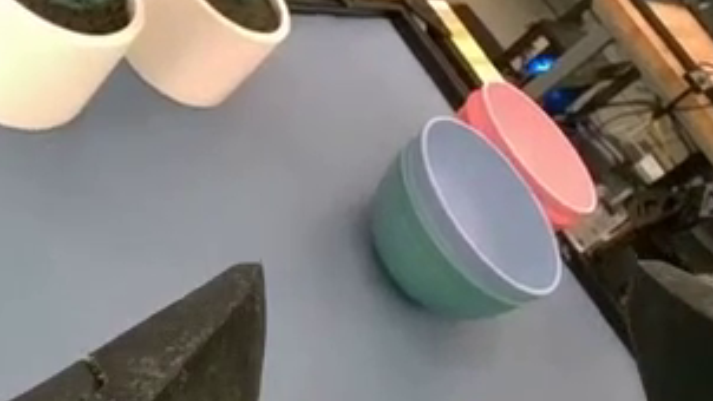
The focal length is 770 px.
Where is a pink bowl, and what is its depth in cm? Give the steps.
Pixel: (501, 112)
Edges: (480, 89), (588, 214)
Apparent span = sqrt((588 - 480)^2 + (214 - 89)^2) = 165 px
Real span: about 15.0 cm
Depth = focal length * real span / apparent span = 770 * 15.0 / 165 = 70.0 cm
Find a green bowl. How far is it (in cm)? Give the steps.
Pixel: (433, 284)
Edges: (379, 184), (469, 317)
Apparent span = sqrt((469 - 379)^2 + (317 - 184)^2) = 161 px
Real span: about 11.5 cm
Depth = focal length * real span / apparent span = 770 * 11.5 / 161 = 55.0 cm
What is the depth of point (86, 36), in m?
0.384
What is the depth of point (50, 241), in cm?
38.3
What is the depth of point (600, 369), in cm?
71.3
